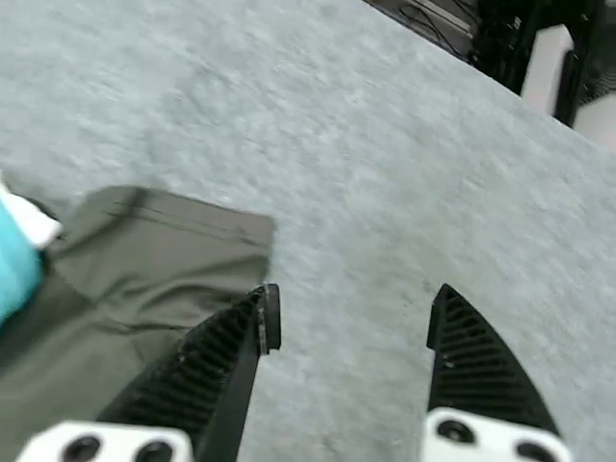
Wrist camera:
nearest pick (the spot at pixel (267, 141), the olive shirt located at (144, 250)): The olive shirt located at (144, 250).
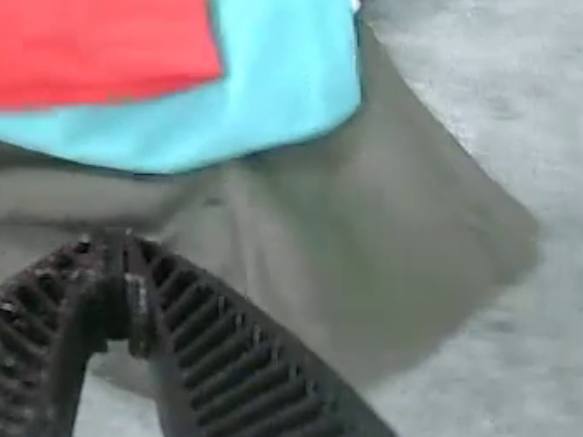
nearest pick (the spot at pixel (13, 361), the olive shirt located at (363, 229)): The spot at pixel (13, 361).
